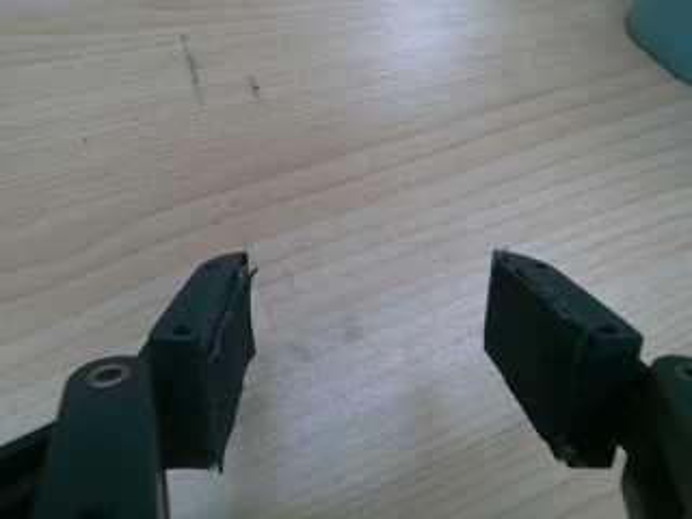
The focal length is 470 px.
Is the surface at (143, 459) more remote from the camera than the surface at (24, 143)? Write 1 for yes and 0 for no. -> 0
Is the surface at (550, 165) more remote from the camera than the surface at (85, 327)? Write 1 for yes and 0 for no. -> 1
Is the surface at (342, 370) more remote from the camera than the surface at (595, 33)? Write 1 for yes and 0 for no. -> 0
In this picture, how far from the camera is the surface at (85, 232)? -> About 14.4 centimetres.
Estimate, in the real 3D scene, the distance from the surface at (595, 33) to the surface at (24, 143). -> About 23.7 centimetres.
